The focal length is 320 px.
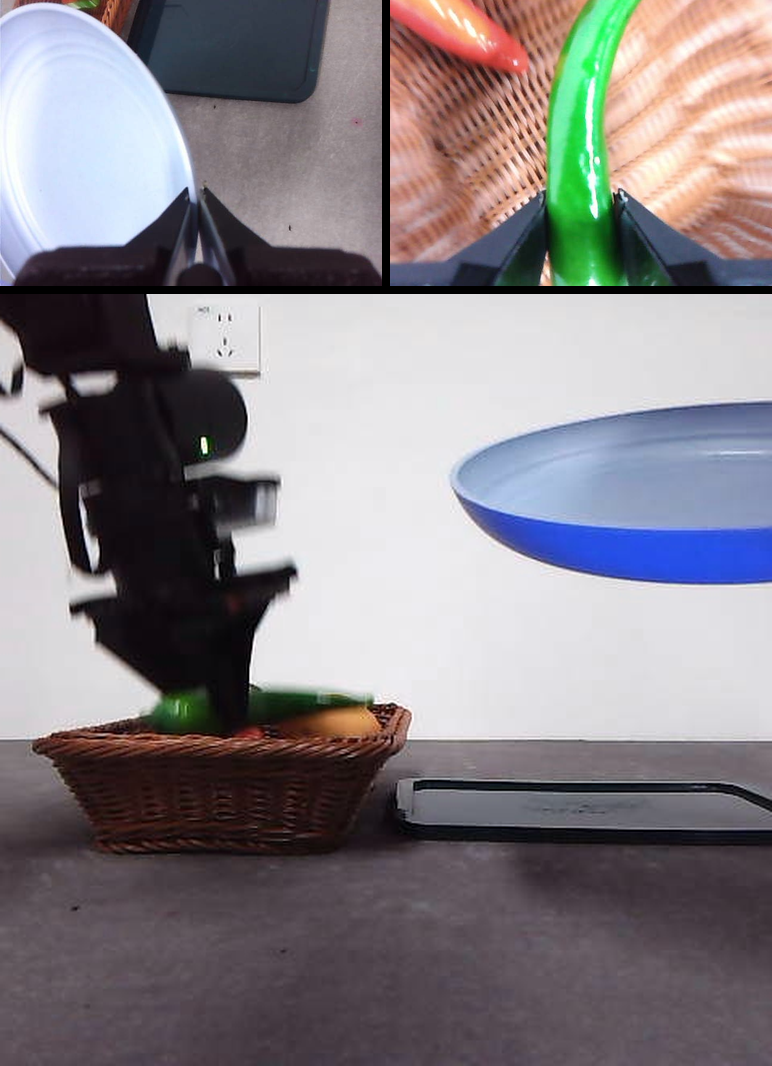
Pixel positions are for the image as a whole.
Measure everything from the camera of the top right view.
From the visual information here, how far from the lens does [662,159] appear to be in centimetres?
19.0

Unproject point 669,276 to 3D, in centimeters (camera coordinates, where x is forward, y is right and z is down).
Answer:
(7.6, 2.1, 3.1)

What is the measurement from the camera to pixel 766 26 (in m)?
0.14

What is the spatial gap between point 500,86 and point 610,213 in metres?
0.11

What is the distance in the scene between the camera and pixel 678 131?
0.621 ft

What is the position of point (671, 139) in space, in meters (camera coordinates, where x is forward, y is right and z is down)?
(0.190, 0.054, -0.002)

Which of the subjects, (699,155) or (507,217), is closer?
(507,217)

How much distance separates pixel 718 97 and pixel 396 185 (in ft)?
0.55

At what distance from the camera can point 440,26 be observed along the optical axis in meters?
0.15

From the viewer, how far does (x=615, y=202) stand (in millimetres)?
112

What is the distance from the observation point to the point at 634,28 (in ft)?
0.60

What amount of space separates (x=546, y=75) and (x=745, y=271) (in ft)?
0.49

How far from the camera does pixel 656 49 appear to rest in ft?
0.59

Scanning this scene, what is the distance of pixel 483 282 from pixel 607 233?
0.04 metres

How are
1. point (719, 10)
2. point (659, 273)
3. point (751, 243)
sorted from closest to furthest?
1. point (659, 273)
2. point (719, 10)
3. point (751, 243)

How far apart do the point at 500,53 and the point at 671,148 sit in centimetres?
11.0

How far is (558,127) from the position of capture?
0.349ft

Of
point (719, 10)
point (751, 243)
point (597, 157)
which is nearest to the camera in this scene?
point (597, 157)

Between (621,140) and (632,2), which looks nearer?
(632,2)

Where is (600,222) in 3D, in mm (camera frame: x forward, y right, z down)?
(105, 6, 26)

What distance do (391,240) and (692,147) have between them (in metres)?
0.16

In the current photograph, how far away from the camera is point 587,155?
0.10 m

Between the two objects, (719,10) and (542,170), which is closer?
(719,10)
